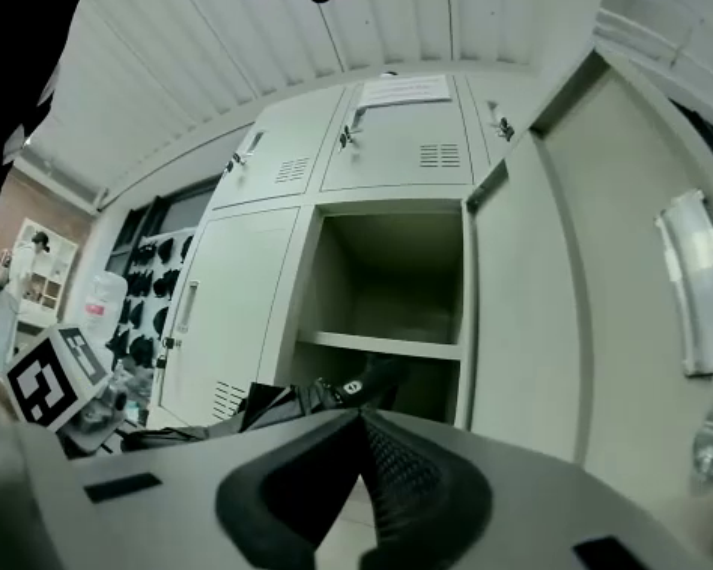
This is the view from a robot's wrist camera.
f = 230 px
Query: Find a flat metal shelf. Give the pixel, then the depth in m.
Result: (379, 346), 0.32 metres
